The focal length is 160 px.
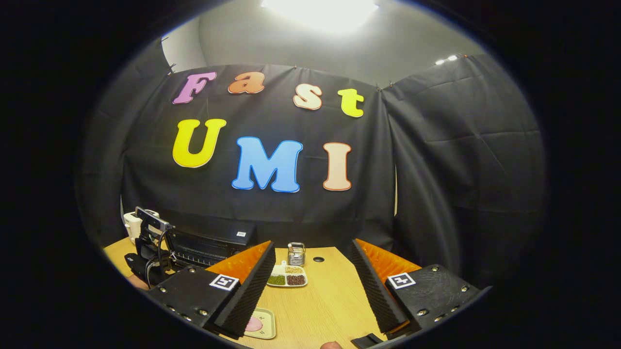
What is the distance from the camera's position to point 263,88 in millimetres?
741

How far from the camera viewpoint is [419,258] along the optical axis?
0.54 m

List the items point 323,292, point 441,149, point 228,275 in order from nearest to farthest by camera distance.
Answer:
point 228,275
point 323,292
point 441,149

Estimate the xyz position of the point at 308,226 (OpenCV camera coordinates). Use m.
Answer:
(-0.015, 0.268, 0.728)

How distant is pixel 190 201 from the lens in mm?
589

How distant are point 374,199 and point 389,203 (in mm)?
103

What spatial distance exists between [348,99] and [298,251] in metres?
1.01

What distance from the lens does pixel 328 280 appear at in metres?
0.46

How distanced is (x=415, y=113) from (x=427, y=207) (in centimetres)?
60.6

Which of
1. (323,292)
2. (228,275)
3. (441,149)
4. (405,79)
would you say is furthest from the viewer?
(405,79)

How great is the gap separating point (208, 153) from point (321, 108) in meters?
0.67

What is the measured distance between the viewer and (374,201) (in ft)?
2.60

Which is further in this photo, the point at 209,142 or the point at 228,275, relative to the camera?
the point at 209,142

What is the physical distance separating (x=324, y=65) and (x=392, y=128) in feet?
2.62

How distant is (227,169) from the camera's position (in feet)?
2.13

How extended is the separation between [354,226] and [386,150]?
1.745 feet

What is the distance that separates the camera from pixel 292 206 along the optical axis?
710 mm

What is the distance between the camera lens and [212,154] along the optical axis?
630 mm

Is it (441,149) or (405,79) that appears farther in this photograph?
(405,79)

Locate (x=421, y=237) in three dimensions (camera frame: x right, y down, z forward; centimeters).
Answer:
(54.0, 33.2, 56.9)

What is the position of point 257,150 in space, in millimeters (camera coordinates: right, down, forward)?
(-254, -145, 688)

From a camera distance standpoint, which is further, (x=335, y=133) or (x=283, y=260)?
(x=335, y=133)

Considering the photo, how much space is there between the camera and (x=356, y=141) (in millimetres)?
826
